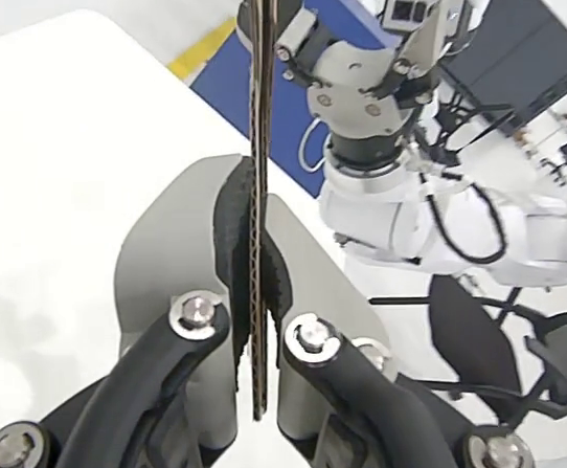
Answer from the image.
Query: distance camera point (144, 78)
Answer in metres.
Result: 0.766
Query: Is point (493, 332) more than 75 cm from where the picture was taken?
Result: Yes.
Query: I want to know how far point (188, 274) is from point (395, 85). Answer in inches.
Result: 10.9
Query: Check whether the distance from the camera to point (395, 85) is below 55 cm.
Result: Yes.
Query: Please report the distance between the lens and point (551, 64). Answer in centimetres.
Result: 514.0
